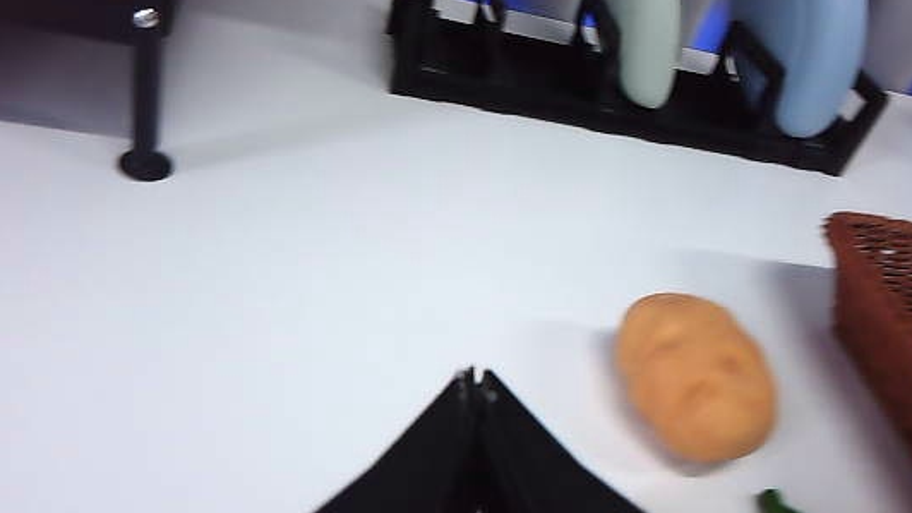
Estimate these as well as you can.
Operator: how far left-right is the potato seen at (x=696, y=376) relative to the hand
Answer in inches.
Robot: right: 3.8 in
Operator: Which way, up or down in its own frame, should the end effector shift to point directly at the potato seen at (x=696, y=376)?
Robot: down
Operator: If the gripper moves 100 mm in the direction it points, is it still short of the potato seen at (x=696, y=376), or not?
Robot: yep
